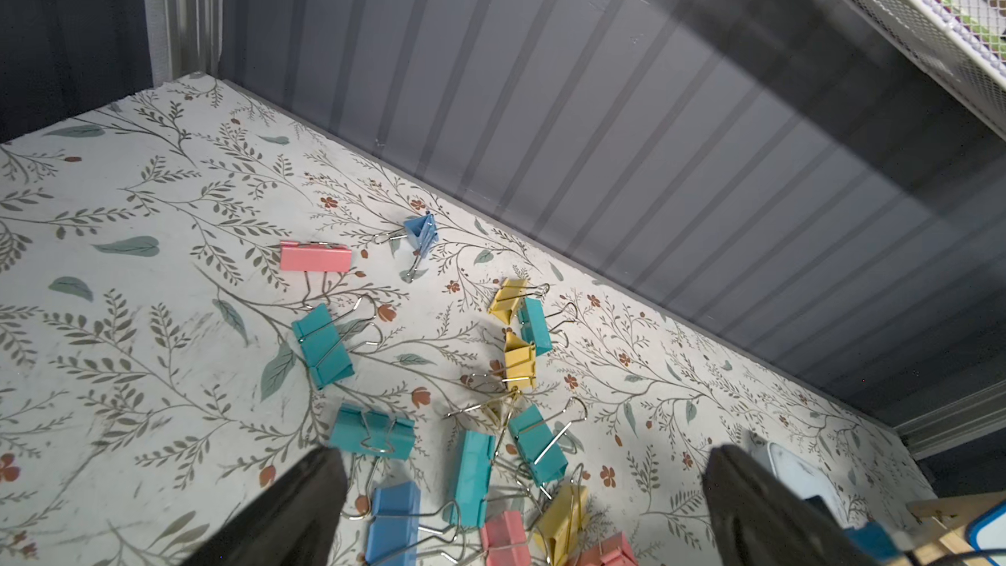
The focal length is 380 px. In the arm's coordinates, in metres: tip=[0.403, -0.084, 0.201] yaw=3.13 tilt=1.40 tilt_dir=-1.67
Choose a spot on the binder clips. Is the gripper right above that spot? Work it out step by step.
Binder clips: at (520, 360)
Where the gripper would land: below the image
Error right in the image ≈ 0.072 m
Error up in the image ≈ 0.152 m
Image right, in the arm's axes = (cos(yaw), sin(yaw)) = (cos(3.13), sin(3.13)) = (-1.000, 0.012)
Image up, in the arm's axes = (-sin(yaw), cos(yaw)) = (-0.012, -1.000)
Move = error right × image right + error up × image up = 0.072 × (-1.000, 0.012) + 0.152 × (-0.012, -1.000) = (-0.074, -0.151) m
Goal = tip + move = (0.403, -0.084) + (-0.074, -0.151) = (0.329, -0.235) m
Distance to move = √((-0.074)² + (-0.151)²) = 0.168 m
Lined up (within 0.02 m)? 0.168 ≥ 0.02, so no
